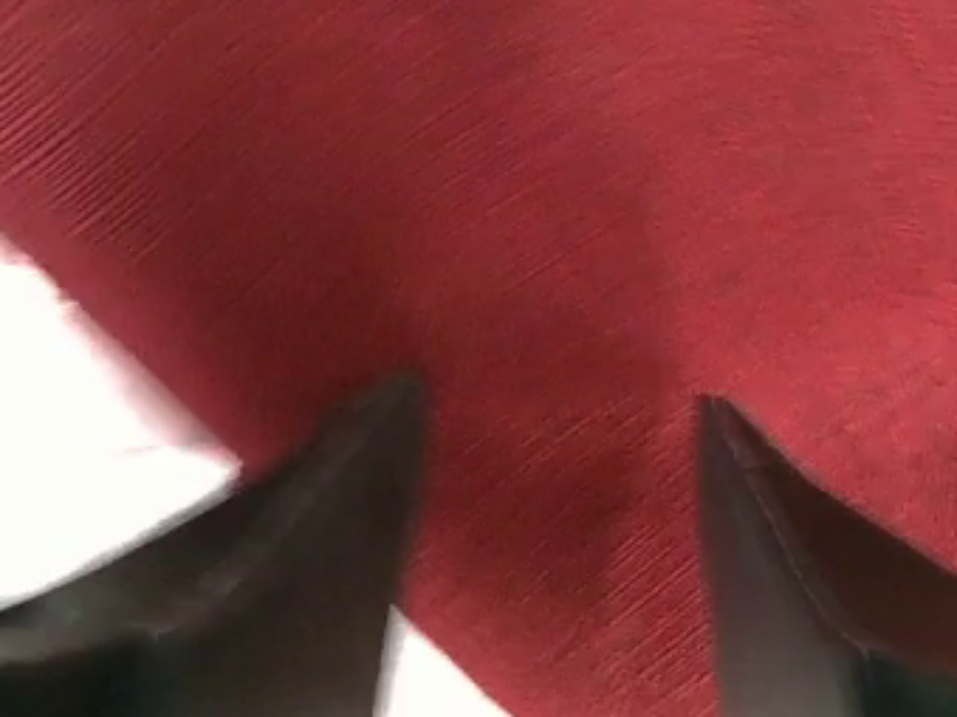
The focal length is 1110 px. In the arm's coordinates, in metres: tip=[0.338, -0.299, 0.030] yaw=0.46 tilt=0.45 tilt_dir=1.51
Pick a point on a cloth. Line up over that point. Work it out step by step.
Cloth: at (904, 18)
Going straight down, the gripper lands at: (540, 399)
Offset right in the picture: about 0.049 m
Offset up in the picture: about 0.049 m
Picture right, in the arm's axes = (cos(yaw), sin(yaw)) = (cos(0.46), sin(0.46)) = (0.896, 0.444)
Picture up, in the arm's axes = (-sin(yaw), cos(yaw)) = (-0.444, 0.896)
Move = offset right * picture right + offset up * picture up = 0.049 * (0.896, 0.444) + 0.049 * (-0.444, 0.896) = (0.022, 0.066) m
Goal = tip + move = (0.338, -0.299) + (0.022, 0.066) = (0.360, -0.233) m
Length of the move = sqrt(0.022^2 + 0.066^2) = 0.070 m
Lined up before moving (within 0.02 m)? 0.070 >= 0.02, so no
